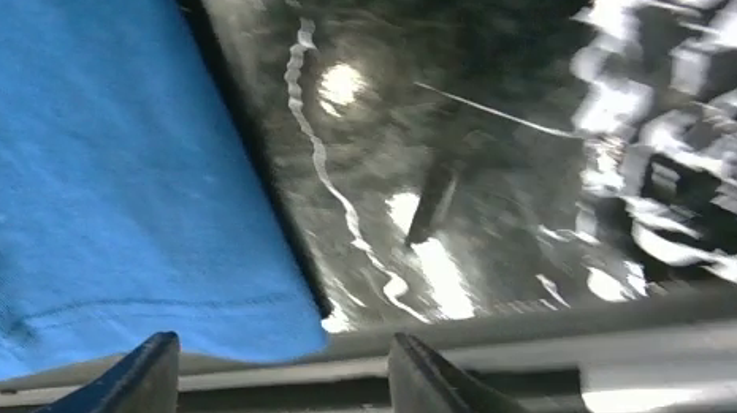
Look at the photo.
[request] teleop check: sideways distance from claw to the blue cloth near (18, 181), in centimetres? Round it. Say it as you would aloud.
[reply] seven centimetres left
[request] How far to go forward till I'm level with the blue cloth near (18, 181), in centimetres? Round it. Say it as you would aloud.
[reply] four centimetres
